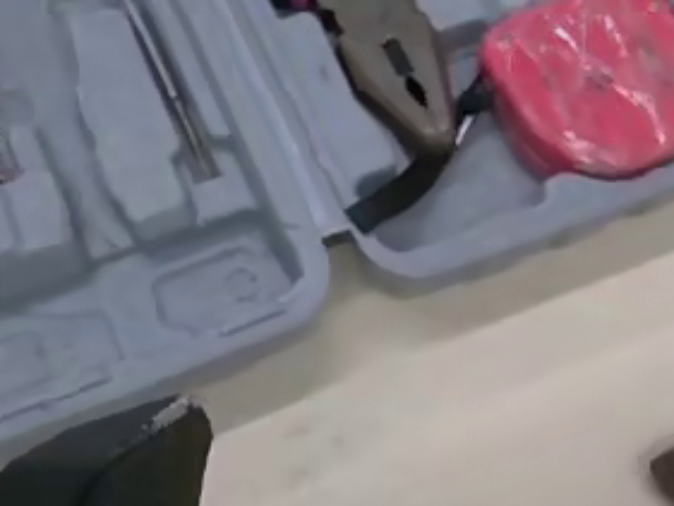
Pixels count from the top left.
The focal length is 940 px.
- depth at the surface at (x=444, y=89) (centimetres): 25.6
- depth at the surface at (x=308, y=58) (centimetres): 25.9
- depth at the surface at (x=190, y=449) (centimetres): 9.8
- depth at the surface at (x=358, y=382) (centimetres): 23.3
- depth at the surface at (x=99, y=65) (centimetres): 25.6
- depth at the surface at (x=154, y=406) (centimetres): 9.6
